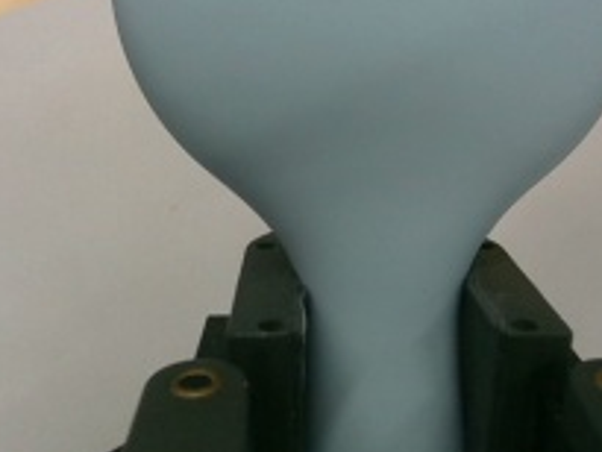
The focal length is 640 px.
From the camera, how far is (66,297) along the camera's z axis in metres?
0.233

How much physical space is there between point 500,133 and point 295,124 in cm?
2.4

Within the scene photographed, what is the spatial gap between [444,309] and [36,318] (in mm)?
187

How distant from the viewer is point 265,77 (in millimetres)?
72

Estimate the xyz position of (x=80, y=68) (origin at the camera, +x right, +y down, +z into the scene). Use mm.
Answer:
(-105, -75, 308)

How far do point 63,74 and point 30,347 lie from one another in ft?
0.469

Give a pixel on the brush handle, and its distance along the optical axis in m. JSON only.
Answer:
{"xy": [386, 371], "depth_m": 0.079}

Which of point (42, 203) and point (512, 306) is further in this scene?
point (42, 203)

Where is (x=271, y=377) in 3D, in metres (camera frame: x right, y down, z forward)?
(-0.003, 0.017, 0.072)

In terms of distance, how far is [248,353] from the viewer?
71 millimetres

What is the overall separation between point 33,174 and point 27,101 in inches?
1.85

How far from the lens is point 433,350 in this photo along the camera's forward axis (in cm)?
8.0

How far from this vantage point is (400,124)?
7.3 centimetres

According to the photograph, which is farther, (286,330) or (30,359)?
(30,359)

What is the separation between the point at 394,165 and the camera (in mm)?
75

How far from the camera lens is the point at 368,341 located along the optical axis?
0.257 ft

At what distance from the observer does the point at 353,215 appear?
7.6 cm

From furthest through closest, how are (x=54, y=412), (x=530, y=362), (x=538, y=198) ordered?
(x=538, y=198) > (x=54, y=412) > (x=530, y=362)
